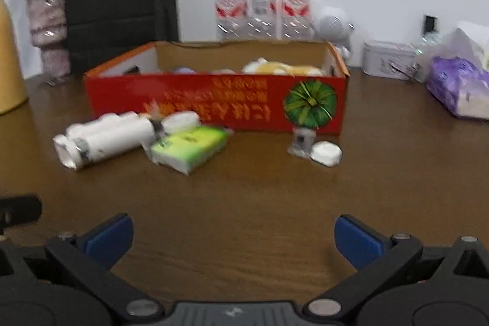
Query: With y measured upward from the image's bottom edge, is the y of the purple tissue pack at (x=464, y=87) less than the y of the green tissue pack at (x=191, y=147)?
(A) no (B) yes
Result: A
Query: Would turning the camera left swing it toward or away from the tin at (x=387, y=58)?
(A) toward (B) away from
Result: B
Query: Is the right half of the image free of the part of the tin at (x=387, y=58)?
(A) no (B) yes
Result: A
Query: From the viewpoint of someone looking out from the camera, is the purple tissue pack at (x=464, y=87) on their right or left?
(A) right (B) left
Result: A
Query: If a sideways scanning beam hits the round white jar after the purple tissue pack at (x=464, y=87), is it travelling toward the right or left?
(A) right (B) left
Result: B
